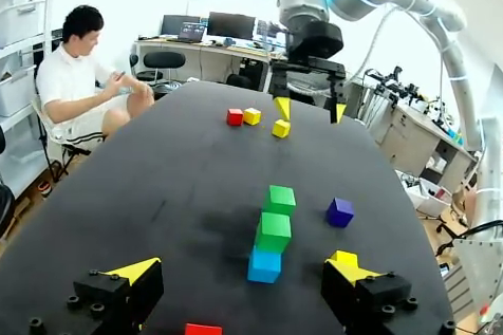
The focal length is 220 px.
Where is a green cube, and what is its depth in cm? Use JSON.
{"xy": [272, 237], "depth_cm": 21.6}
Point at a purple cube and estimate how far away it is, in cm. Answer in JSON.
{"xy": [340, 210], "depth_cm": 30.5}
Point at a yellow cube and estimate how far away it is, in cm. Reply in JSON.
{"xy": [250, 115], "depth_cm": 52.6}
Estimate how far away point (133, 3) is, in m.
1.798
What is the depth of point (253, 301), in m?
0.215
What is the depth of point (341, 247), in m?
0.290
